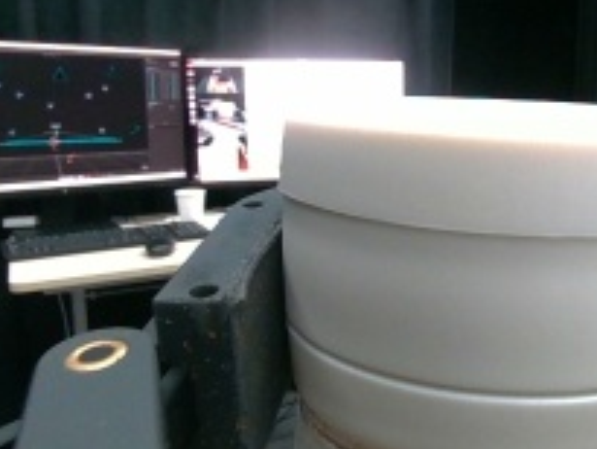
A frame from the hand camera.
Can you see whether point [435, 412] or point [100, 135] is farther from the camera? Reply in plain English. Point [100, 135] is the more distant one.
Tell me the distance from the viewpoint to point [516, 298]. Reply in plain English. Point [516, 298] sits about 0.2 feet away.
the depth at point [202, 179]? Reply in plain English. It's 5.4 feet away.
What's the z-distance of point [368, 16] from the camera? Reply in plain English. About 6.1 feet from the camera.
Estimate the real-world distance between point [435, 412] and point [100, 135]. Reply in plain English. Around 5.1 feet.
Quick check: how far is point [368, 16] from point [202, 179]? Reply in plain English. 2.3 feet
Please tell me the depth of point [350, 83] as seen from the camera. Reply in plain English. 5.6 feet from the camera.
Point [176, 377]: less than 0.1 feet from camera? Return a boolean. false
